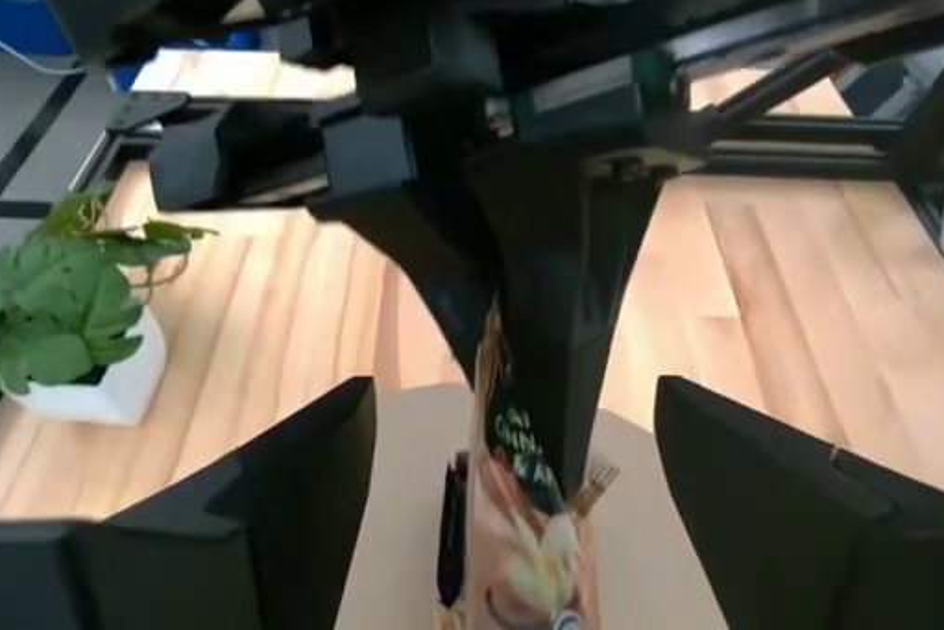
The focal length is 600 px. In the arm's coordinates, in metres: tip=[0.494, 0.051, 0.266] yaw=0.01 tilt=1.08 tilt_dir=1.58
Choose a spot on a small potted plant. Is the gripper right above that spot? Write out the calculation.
Small potted plant: pixel (39, 326)
Where the gripper would land: (514, 446)
Error right in the image ≈ -0.222 m
Error up in the image ≈ 0.129 m
Image right, in the arm's axes = (cos(yaw), sin(yaw)) = (cos(0.01), sin(0.01)) = (1.000, 0.010)
Image up, in the arm's axes = (-sin(yaw), cos(yaw)) = (-0.010, 1.000)
Move = error right · image right + error up · image up = -0.222 · (1.000, 0.010) + 0.129 · (-0.010, 1.000) = (-0.223, 0.127) m
Goal = tip + move = (0.494, 0.051) + (-0.223, 0.127) = (0.271, 0.178) m
Length of the move = √((-0.223)² + 0.127²) = 0.257 m
Lined up (within 0.02 m)? 0.257 ≥ 0.02, so no
